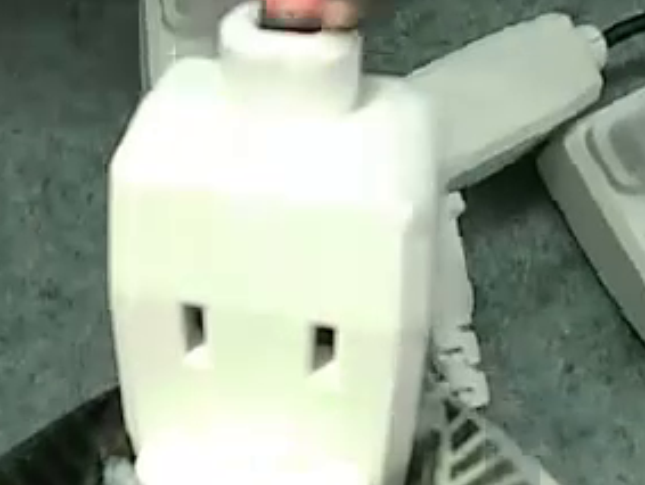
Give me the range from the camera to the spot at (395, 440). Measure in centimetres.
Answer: 11.1
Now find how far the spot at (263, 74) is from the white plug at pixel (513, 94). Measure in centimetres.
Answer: 10.1
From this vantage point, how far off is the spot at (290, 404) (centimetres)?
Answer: 11.1
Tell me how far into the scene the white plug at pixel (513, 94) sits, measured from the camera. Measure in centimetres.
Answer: 19.5
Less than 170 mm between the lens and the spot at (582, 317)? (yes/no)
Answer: no
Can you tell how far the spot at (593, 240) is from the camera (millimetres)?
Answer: 210
